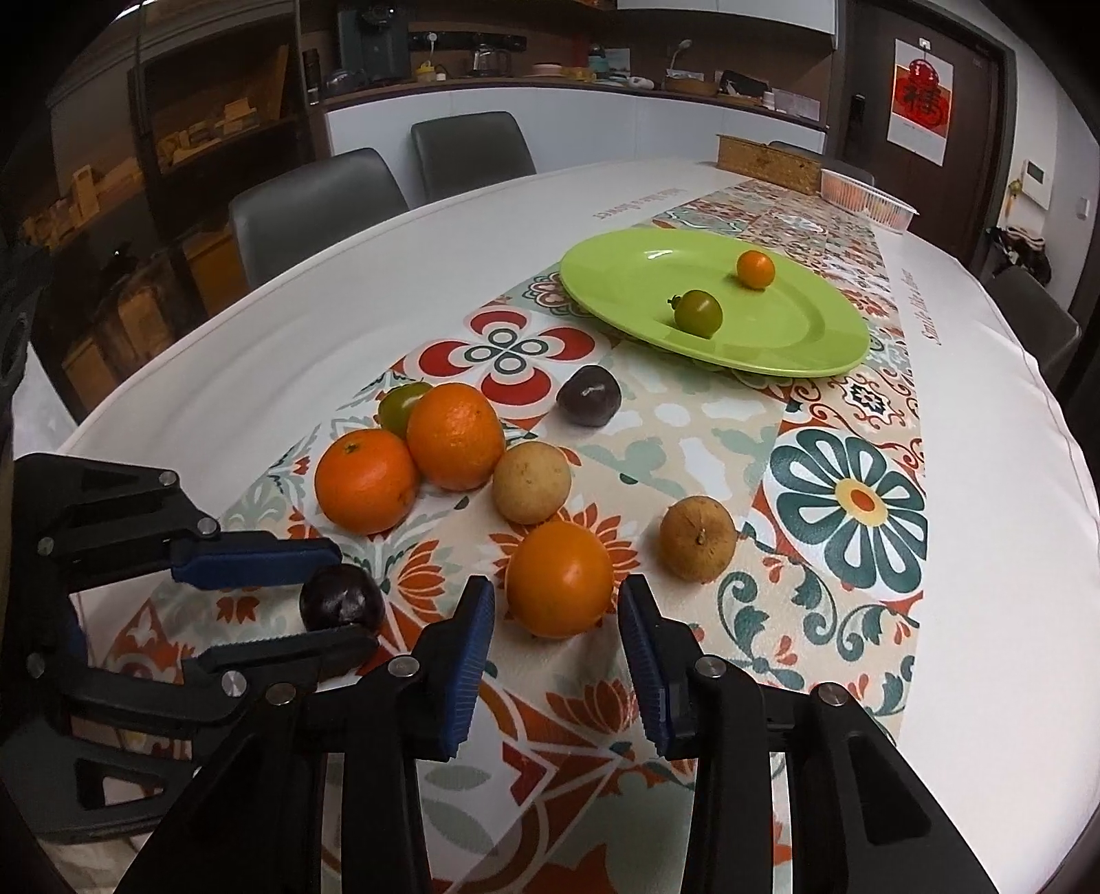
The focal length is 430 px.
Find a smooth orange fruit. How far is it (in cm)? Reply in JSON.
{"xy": [561, 578], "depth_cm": 11.2}
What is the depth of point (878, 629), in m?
0.12
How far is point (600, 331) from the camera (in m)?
0.24
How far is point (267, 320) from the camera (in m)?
0.29
